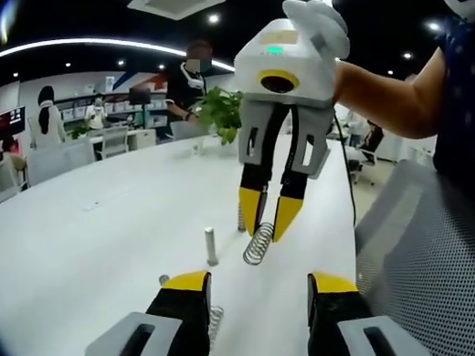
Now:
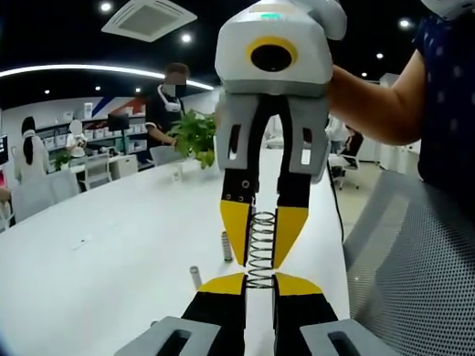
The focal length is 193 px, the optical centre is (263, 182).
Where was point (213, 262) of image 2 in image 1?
[228, 228]
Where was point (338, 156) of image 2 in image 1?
[357, 150]
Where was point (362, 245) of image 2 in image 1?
[373, 230]
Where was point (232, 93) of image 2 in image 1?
moved
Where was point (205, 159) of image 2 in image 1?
[227, 136]
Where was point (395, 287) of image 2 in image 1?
[401, 272]
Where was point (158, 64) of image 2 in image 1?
[183, 42]
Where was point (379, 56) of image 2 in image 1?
[405, 55]
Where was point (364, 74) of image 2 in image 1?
[389, 71]
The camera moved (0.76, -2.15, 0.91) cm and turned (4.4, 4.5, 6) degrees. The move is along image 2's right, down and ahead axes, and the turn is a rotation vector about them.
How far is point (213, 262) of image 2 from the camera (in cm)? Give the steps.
Match in image 1: (228, 228)
Lens distortion: too large to triangulate
Estimated depth ≈ 31.2 cm
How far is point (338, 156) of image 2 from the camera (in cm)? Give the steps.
Match in image 1: (357, 150)
Lens distortion: too large to triangulate
Estimated depth ≈ 363.6 cm
